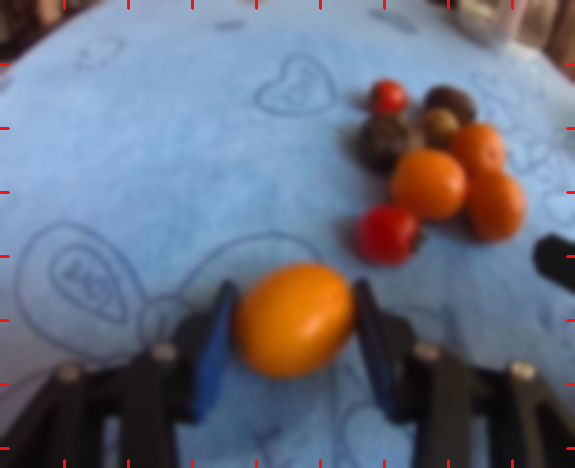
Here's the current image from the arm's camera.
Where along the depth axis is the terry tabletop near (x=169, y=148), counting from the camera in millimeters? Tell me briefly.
Maybe 178 mm.
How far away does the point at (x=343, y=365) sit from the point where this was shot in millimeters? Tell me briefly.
About 121 mm.
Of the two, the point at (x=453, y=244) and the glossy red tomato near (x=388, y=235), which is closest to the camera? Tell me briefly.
The glossy red tomato near (x=388, y=235), it seems.
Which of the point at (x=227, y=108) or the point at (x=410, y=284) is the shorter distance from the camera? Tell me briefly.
Closer: the point at (x=410, y=284)
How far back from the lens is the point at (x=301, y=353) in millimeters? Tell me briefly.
Roughly 98 mm from the viewpoint.
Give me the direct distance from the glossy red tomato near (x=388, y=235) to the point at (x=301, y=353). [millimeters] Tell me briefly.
65 mm
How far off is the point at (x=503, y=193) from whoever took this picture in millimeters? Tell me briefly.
I'd estimate 142 mm.
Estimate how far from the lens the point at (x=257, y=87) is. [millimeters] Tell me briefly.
I'd say 219 mm.
